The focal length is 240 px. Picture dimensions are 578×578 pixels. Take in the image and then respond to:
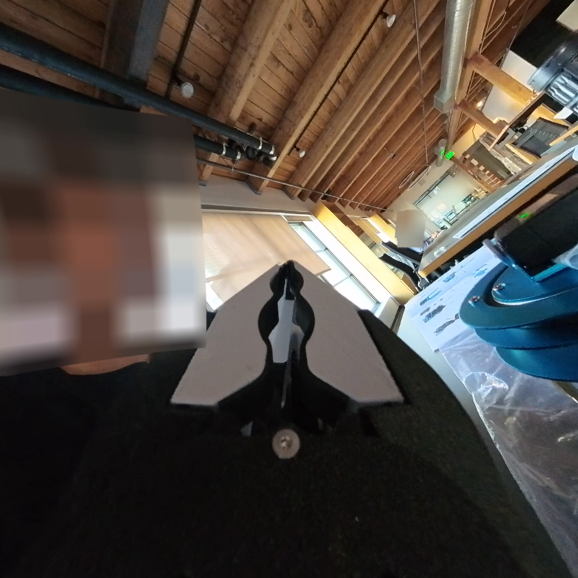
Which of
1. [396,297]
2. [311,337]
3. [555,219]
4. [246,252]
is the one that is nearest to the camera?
[311,337]

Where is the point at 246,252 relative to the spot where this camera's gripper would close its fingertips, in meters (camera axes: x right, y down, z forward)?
(-0.502, -0.414, 2.692)

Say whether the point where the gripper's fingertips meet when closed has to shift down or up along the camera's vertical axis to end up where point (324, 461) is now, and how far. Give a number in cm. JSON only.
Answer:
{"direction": "down", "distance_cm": 5.0}

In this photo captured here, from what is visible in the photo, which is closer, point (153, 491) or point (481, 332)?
point (153, 491)

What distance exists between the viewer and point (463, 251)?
3.253 ft

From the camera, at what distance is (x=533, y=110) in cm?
294.7

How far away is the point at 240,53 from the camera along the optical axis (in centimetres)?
237.4

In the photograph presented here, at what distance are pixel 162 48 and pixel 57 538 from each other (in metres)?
3.064

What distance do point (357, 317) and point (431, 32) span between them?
591.9 centimetres

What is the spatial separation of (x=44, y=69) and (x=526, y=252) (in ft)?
9.364

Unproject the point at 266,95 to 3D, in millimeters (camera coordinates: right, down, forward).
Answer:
(-284, -2448, 3074)

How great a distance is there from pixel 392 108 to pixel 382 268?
125.80 inches

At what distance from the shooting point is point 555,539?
0.322 ft

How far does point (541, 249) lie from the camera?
10.9 centimetres

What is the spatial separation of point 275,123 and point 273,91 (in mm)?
451

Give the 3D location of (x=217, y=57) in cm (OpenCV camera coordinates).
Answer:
(-69.9, -227.7, 238.0)

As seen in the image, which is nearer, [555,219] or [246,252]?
[555,219]

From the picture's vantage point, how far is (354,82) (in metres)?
3.999

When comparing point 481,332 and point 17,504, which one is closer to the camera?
point 481,332

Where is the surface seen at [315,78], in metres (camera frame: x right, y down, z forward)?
(0.343, -2.773, 3.198)

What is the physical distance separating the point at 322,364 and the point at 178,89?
3.198m

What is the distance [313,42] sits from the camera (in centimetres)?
293.3

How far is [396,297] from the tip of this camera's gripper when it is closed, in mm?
5178

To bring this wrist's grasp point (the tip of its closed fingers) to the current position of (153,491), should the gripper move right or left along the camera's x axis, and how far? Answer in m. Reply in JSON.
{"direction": "left", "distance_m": 0.024}

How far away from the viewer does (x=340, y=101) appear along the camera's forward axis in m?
4.137

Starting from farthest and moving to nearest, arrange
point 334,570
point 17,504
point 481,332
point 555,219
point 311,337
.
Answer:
1. point 17,504
2. point 481,332
3. point 555,219
4. point 311,337
5. point 334,570

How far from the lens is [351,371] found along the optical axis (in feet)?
0.235
